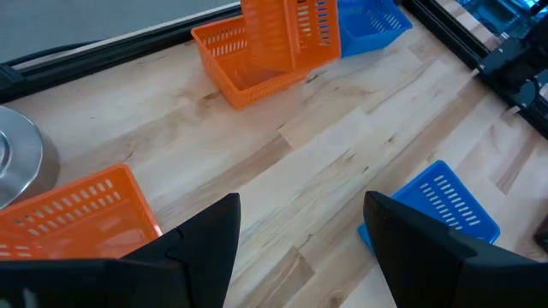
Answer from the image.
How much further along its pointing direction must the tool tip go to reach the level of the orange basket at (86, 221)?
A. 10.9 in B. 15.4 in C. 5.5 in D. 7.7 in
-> C. 5.5 in
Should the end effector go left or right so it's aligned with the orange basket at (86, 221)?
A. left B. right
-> A. left
